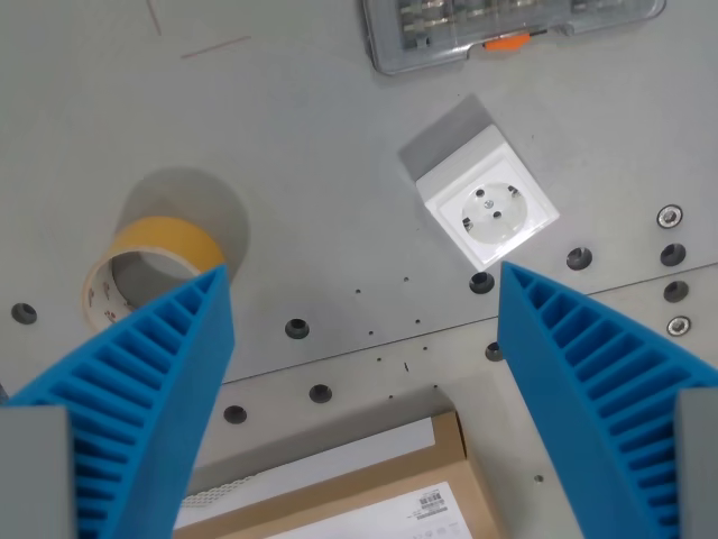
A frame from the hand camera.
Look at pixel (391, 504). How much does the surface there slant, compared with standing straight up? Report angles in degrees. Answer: 90
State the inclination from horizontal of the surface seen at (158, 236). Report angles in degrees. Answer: 89
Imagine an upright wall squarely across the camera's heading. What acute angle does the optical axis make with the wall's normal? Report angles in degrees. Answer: 65
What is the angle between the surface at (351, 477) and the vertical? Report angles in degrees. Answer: 1
